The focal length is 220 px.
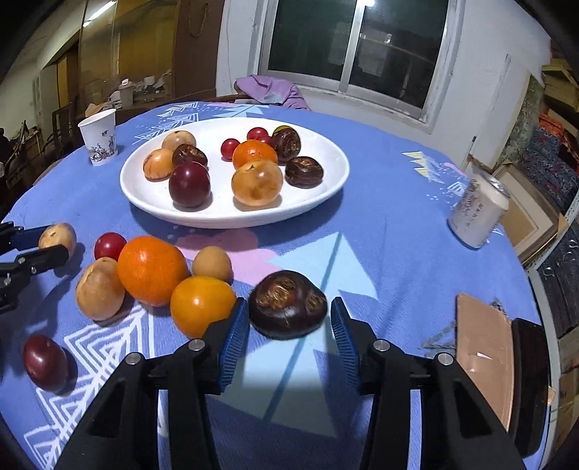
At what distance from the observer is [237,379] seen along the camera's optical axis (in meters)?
0.108

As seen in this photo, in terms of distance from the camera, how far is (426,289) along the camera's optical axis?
168 mm

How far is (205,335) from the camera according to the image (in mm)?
84

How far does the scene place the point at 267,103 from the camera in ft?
3.000

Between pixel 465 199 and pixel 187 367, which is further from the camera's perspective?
pixel 465 199

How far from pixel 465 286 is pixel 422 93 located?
1.387 meters

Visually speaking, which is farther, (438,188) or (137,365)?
(438,188)

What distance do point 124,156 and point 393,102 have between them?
4.590 feet

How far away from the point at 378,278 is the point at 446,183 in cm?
31.3

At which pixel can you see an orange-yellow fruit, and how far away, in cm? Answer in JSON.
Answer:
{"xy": [201, 309], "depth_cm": 10.2}

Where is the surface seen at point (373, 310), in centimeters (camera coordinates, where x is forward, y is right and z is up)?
(15.0, 6.0, -4.6)

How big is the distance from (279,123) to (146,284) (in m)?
0.299

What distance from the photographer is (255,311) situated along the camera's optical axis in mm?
122

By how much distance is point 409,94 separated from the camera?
0.983 metres

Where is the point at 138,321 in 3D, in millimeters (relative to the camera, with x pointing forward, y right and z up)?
(118, -102, -50)

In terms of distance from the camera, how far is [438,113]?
2.989 ft

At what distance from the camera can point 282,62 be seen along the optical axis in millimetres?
1078

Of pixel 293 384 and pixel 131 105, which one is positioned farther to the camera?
pixel 131 105
